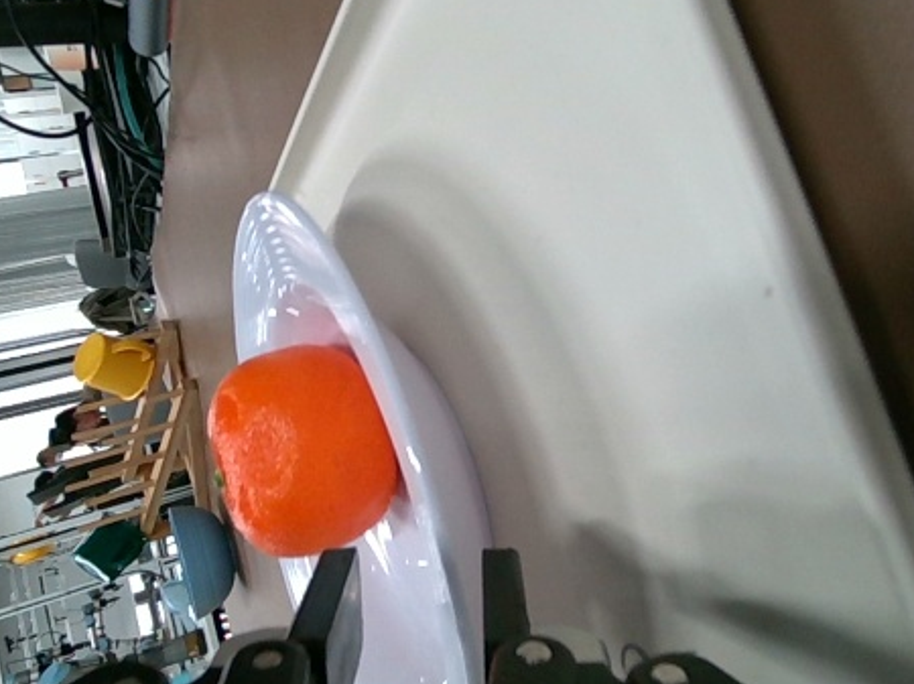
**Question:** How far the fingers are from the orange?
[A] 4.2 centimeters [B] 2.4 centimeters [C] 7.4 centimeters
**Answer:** C

